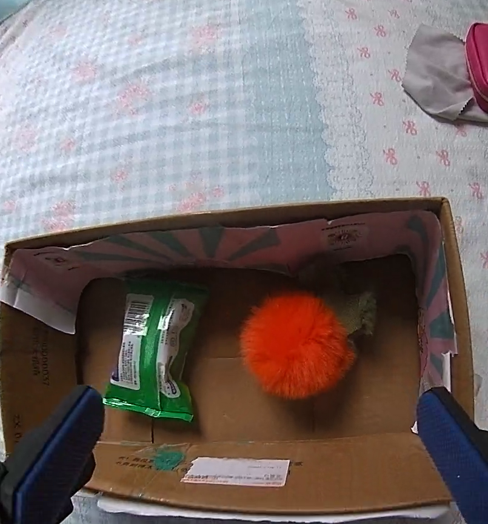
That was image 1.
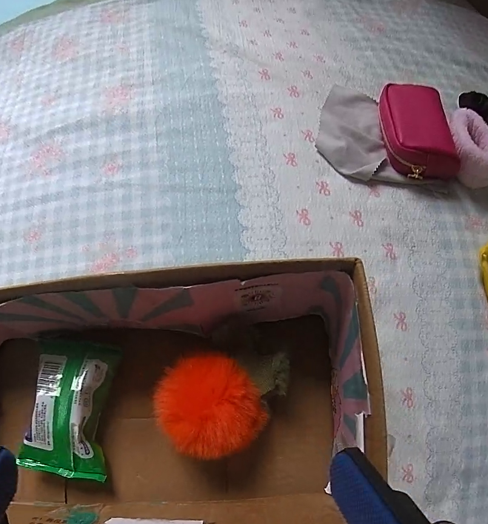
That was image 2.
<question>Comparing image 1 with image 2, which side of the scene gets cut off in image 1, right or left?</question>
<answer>right</answer>
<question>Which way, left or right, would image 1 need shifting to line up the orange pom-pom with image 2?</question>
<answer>left</answer>
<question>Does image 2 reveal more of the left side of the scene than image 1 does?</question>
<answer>no</answer>
